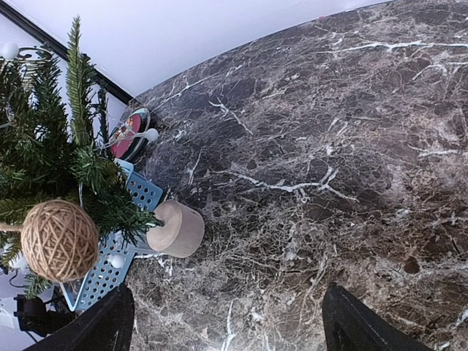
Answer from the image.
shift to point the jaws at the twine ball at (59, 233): Left by 9.7 cm, up by 0.6 cm
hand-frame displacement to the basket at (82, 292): Left by 25.6 cm, down by 25.1 cm, forward by 17.0 cm
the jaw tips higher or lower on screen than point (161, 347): Higher
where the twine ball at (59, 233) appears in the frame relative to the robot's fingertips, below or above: Above
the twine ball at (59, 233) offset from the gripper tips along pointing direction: 3.1 cm
